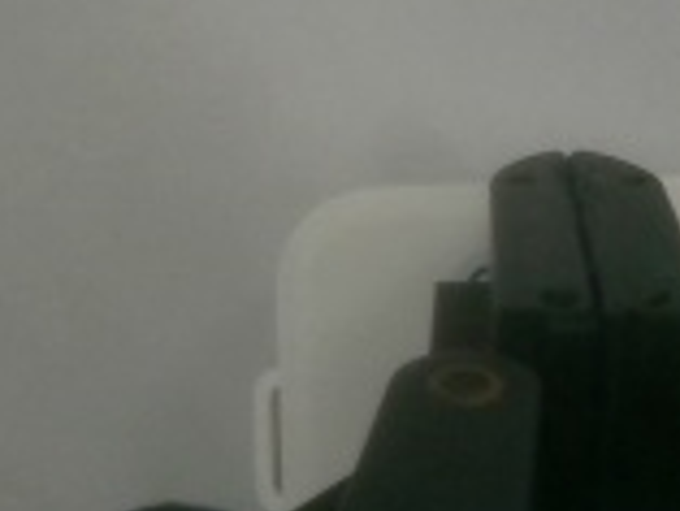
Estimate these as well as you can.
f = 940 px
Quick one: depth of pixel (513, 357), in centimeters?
7.9 centimeters
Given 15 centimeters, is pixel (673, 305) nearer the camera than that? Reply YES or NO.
YES
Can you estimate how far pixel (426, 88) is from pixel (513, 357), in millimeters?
72 millimeters
